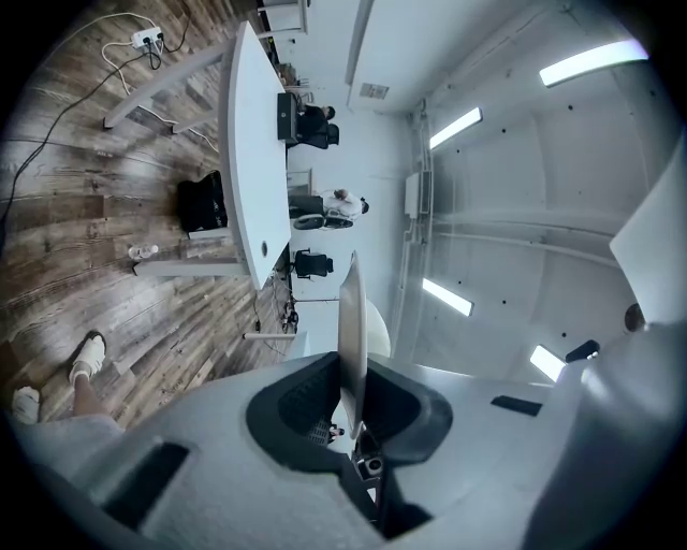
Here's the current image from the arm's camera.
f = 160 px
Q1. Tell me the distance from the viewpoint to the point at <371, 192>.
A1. About 344.4 cm from the camera.

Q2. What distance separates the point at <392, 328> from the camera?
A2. Somewhere near 406.8 cm.

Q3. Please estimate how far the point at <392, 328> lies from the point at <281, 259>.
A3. Around 320.8 cm.

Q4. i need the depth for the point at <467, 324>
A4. Close to 263.2 cm.

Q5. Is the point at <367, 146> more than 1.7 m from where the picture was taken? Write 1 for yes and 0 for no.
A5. 1

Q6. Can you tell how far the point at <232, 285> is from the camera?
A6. Maybe 146.0 cm.

